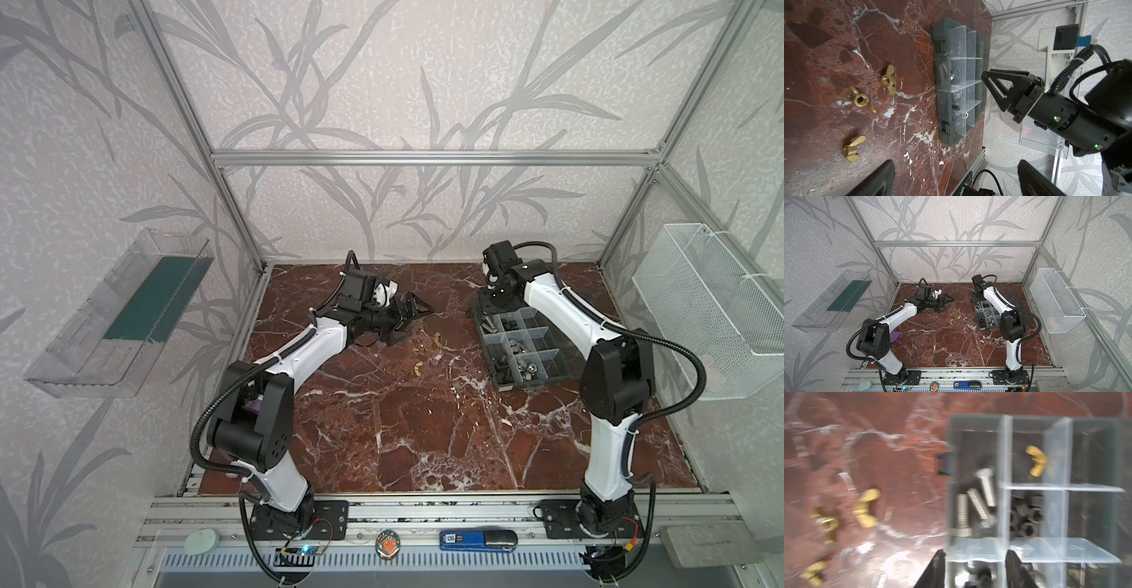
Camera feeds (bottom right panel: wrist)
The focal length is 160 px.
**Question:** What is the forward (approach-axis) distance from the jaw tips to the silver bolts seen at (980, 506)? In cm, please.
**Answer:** 10.0 cm

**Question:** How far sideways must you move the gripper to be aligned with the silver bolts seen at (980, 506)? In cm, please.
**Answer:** Right: 0.6 cm

